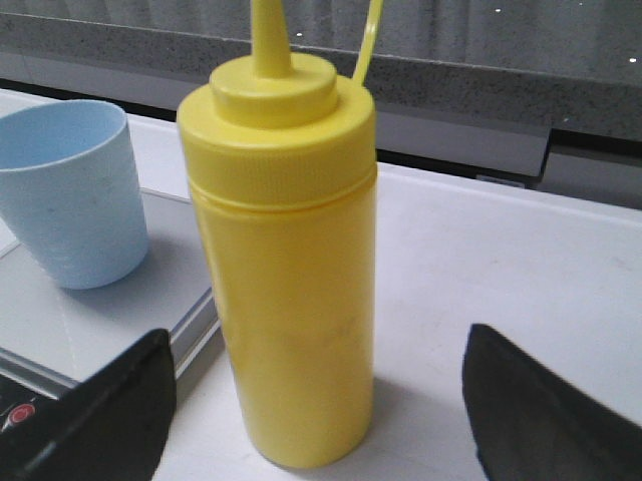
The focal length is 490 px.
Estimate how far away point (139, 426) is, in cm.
9.3
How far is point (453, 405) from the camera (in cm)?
24.8
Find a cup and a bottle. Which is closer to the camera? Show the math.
Cup: at (70, 190), depth ~ 22.3 cm
Bottle: at (277, 134), depth ~ 13.5 cm
Depths: 13.5 < 22.3
Closer to the camera: bottle
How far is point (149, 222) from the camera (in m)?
0.323
